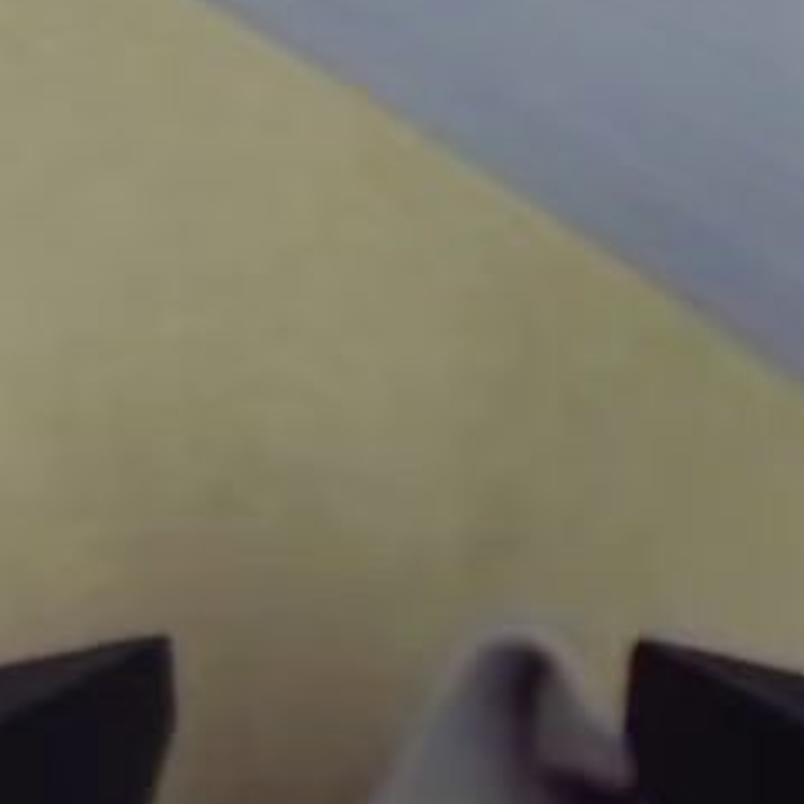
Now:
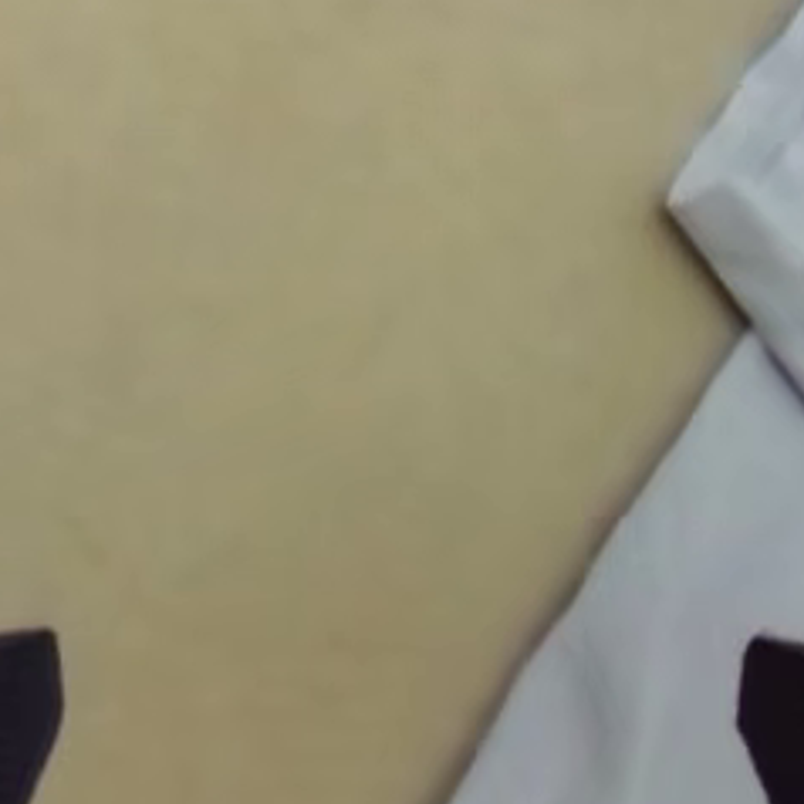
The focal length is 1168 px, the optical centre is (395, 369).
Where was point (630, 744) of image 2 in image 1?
out of view
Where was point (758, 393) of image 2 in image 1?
out of view
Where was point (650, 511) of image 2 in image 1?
out of view
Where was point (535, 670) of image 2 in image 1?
out of view
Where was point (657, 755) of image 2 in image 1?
out of view
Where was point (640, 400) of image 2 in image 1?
out of view
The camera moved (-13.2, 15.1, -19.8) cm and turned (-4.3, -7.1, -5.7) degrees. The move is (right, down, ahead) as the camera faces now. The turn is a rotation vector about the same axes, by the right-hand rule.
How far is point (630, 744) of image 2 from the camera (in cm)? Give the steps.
In image 1: out of view, so can't triangulate
Depth by eye ≈ 29.1 cm
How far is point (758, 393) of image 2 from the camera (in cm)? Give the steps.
In image 1: out of view, so can't triangulate
Depth by eye ≈ 33.4 cm
